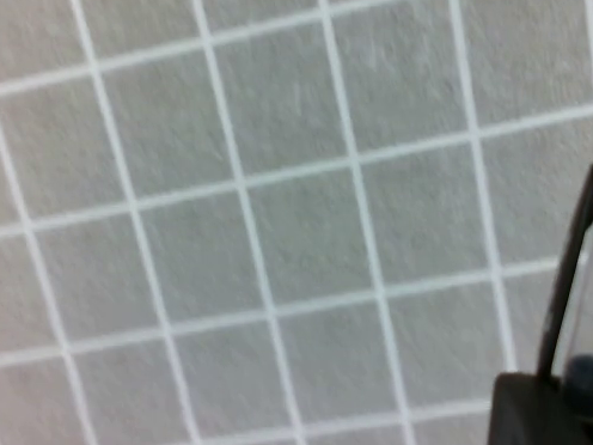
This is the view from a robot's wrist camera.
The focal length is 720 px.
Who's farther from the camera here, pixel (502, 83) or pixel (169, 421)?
Pixel (169, 421)
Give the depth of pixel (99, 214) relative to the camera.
Around 25.3 cm
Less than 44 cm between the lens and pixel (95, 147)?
Yes
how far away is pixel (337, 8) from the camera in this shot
Around 22.3 cm
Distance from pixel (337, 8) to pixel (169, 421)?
Around 16.0 cm
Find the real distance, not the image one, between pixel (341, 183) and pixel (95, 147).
Around 8.5 cm
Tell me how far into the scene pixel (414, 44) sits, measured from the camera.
Around 22.2 cm
